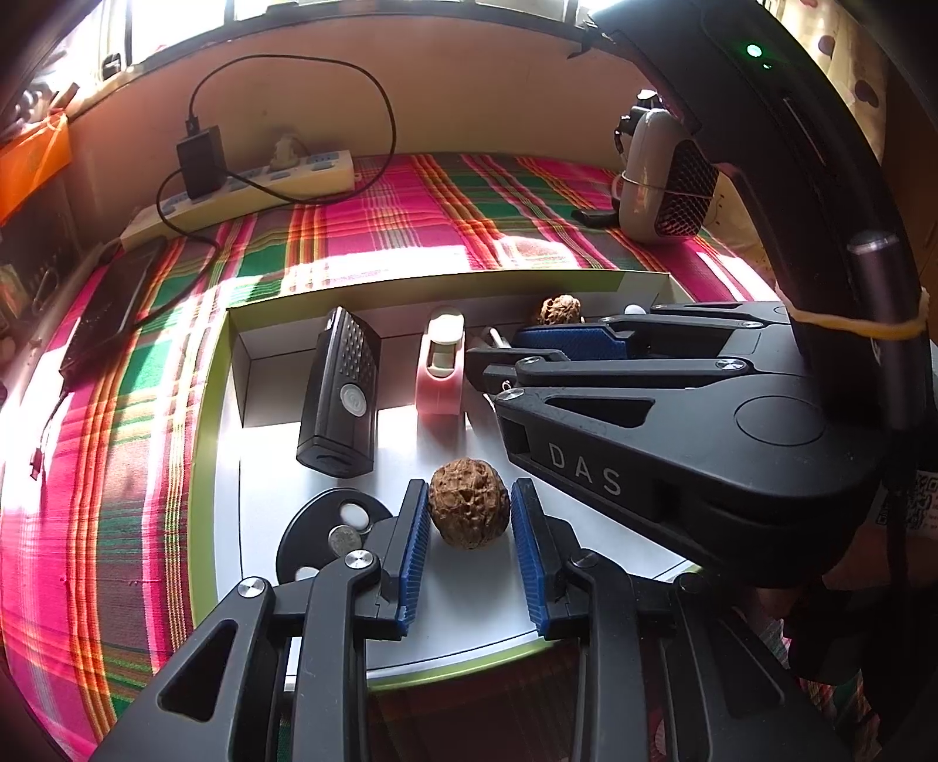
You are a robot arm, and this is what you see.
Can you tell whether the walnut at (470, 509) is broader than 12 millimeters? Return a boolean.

true

